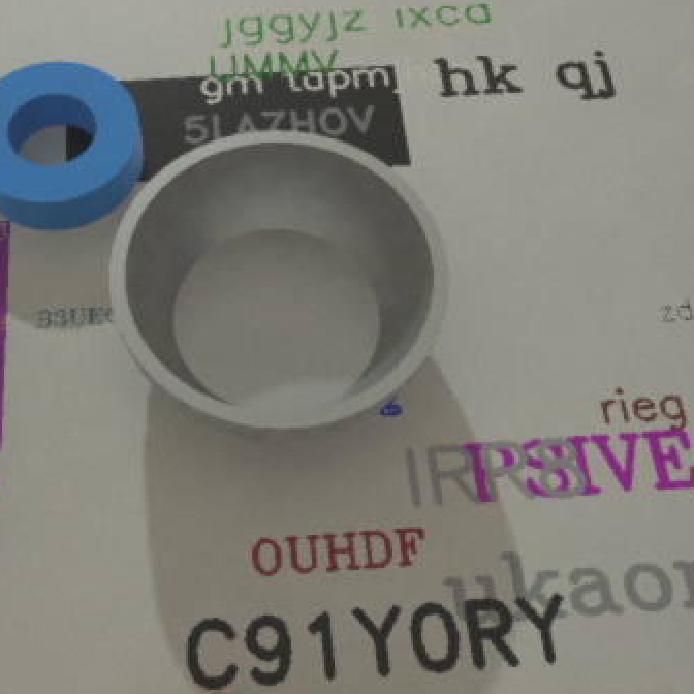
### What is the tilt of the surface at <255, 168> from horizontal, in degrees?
78°

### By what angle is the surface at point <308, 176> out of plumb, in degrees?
16°

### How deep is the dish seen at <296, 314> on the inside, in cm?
3.4 cm

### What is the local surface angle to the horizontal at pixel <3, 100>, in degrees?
0°

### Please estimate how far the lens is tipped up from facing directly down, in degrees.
26°

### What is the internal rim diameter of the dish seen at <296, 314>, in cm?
9.7 cm

